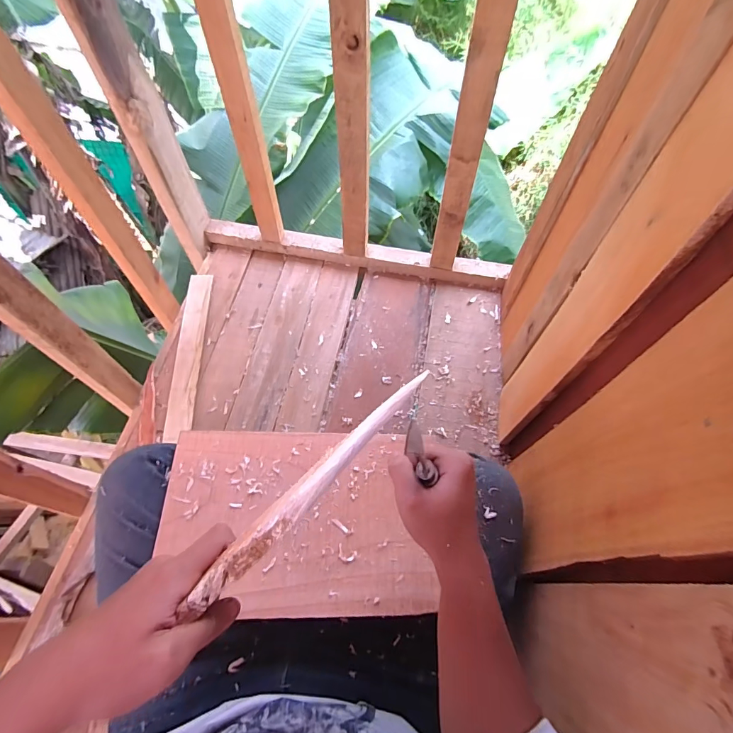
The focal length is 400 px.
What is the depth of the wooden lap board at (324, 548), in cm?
47.1
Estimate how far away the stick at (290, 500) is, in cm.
26.4
